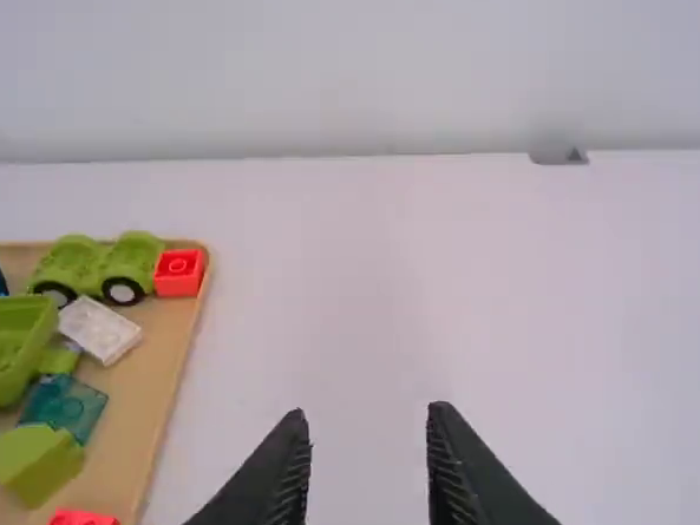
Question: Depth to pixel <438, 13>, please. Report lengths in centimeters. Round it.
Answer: It's about 47 cm away.

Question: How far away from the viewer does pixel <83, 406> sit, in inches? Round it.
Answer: Close to 11 in.

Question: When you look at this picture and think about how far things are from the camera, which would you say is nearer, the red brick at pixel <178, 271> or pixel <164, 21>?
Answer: The red brick at pixel <178, 271> sits closer.

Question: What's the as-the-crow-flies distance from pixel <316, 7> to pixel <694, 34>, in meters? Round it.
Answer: Close to 0.41 m.

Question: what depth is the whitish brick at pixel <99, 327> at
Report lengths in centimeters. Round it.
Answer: 33 cm.

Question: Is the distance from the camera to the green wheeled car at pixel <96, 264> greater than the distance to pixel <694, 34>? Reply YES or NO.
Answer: NO

